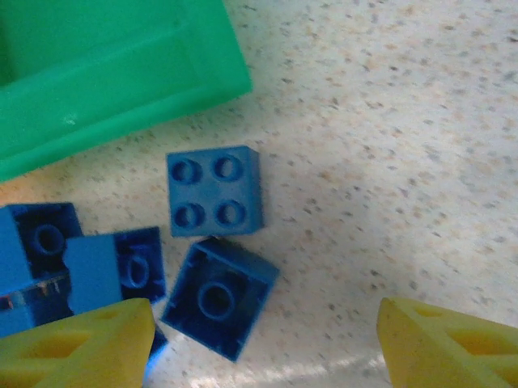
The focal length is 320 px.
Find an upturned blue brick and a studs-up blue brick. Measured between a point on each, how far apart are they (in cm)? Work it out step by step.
Upturned blue brick: pixel (219, 295), depth ≈ 11.9 cm
Studs-up blue brick: pixel (214, 191), depth ≈ 11.3 cm
Offset in the image plane ≈ 3.9 cm
Depth offset = 11.9 - 11.3 = 0.6 cm
Distance = √(offset in the image plane² + depth offset²) = √(3.9² + 0.6²) = 3.9 cm
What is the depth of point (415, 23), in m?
0.12
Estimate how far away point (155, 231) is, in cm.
13.6
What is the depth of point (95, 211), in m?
0.14
